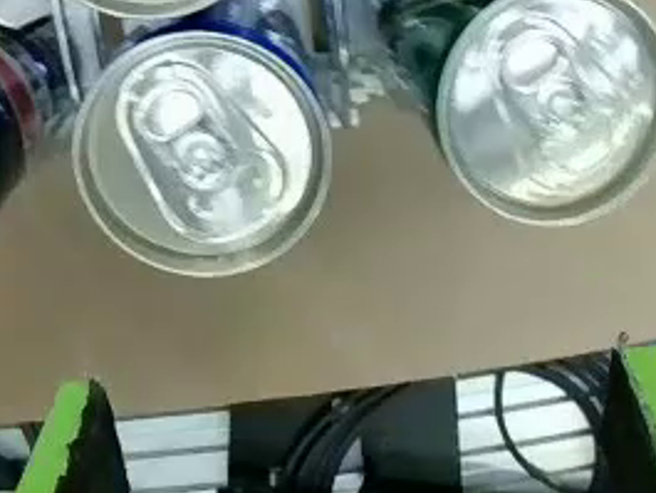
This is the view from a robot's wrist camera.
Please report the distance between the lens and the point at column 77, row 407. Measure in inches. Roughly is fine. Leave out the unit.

5

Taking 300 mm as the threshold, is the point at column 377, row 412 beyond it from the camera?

Yes.

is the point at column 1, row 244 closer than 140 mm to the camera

No.

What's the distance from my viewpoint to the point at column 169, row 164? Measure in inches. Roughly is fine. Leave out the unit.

7

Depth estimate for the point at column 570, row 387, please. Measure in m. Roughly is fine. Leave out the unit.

0.55

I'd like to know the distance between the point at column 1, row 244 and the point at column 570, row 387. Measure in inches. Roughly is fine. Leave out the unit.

14

